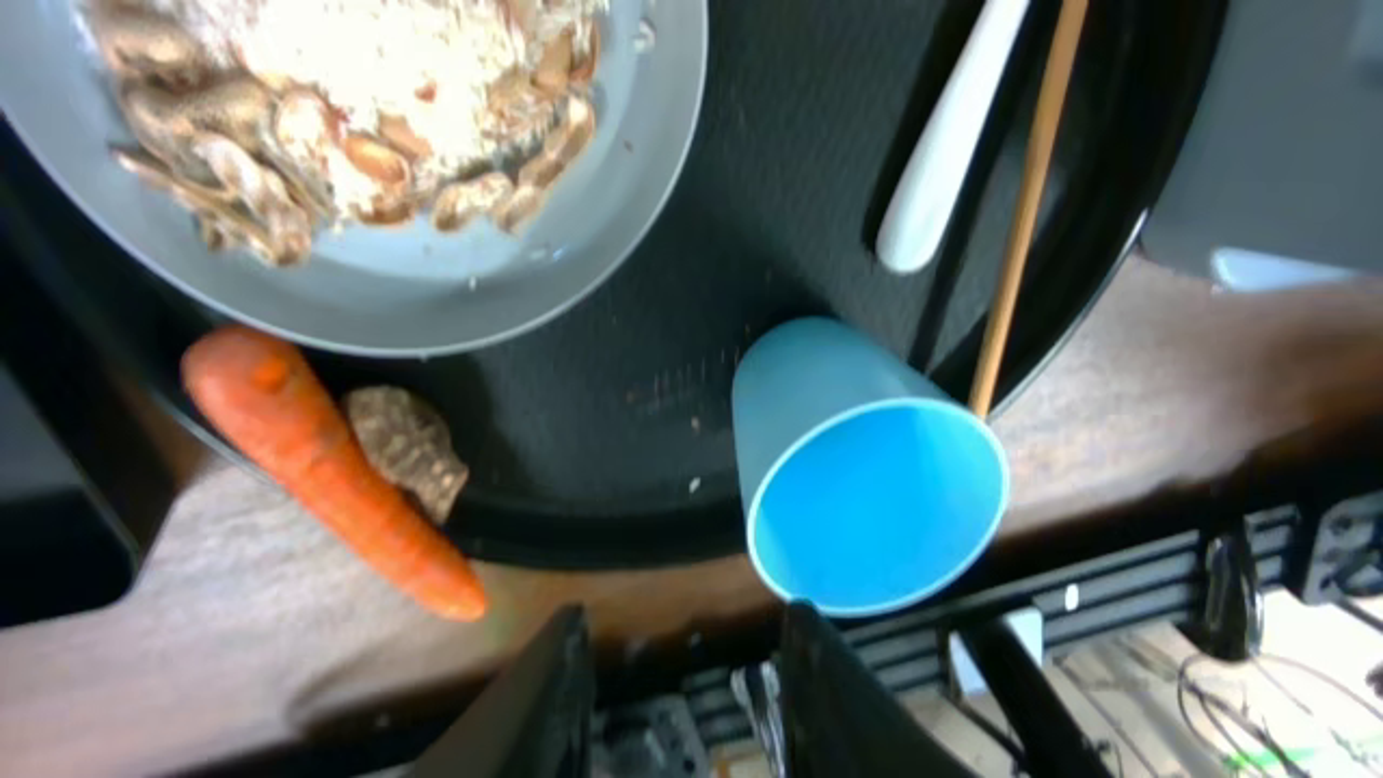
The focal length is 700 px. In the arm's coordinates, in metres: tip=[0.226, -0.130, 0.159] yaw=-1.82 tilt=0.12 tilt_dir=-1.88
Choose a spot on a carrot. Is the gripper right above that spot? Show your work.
Carrot: at (251, 385)
Going straight down, the gripper lands at: (635, 272)
Error right in the image ≈ -0.120 m
Error up in the image ≈ -0.022 m
Image right, in the arm's axes = (cos(yaw), sin(yaw)) = (cos(-1.82), sin(-1.82)) = (-0.247, -0.969)
Image up, in the arm's axes = (-sin(yaw), cos(yaw)) = (0.969, -0.247)
Move = error right × image right + error up × image up = -0.120 × (-0.247, -0.969) + (-0.022) × (0.969, -0.247) = (0.008, 0.122) m
Goal = tip + move = (0.226, -0.130) + (0.008, 0.122) = (0.234, -0.008) m
Length of the move = √(0.008² + 0.122²) = 0.122 m
Lined up (within 0.02 m)? 0.122 ≥ 0.02, so no
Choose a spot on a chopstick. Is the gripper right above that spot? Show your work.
Chopstick: at (1064, 76)
Going straight down, the gripper lands at: (635, 272)
Error right in the image ≈ 0.136 m
Error up in the image ≈ 0.063 m
Image right, in the arm's axes = (cos(yaw), sin(yaw)) = (cos(-1.82), sin(-1.82)) = (-0.247, -0.969)
Image up, in the arm's axes = (-sin(yaw), cos(yaw)) = (0.969, -0.247)
Move = error right × image right + error up × image up = 0.136 × (-0.247, -0.969) + 0.063 × (0.969, -0.247) = (0.027, -0.147) m
Goal = tip + move = (0.226, -0.130) + (0.027, -0.147) = (0.253, -0.277) m
Length of the move = √(0.027² + (-0.147)²) = 0.149 m
Lined up (within 0.02 m)? 0.149 ≥ 0.02, so no
